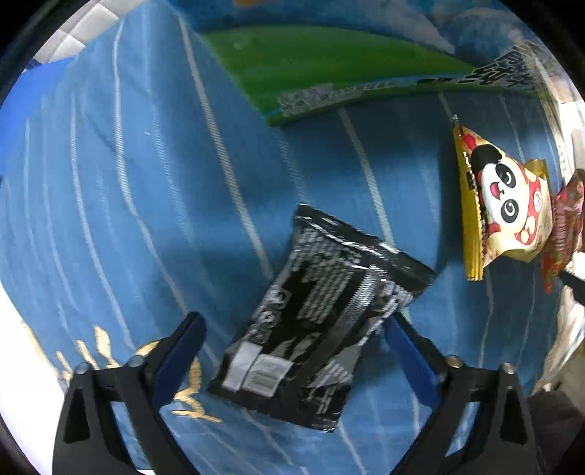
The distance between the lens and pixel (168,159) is 11.5 centimetres.
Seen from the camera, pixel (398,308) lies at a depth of 10.8 centimetres.
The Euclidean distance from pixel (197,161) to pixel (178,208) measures 3.0 centimetres.
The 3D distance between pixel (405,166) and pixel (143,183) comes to 15.9 centimetres.
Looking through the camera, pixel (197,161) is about 11.4 centimetres away.
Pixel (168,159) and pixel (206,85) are 5.2 centimetres apart.
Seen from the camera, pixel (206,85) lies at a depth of 10.3 centimetres.
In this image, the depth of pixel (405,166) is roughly 10.3 centimetres.
